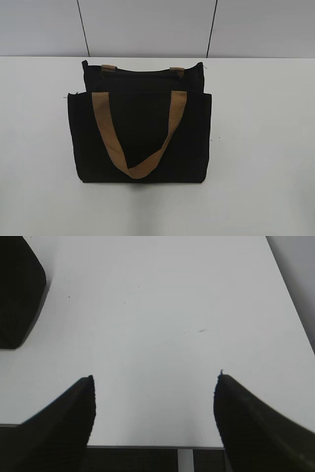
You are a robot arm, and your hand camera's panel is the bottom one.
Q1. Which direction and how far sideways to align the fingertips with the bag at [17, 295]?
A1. Estimate: 19.7 cm to the left.

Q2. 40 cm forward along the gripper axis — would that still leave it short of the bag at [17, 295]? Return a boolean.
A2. false

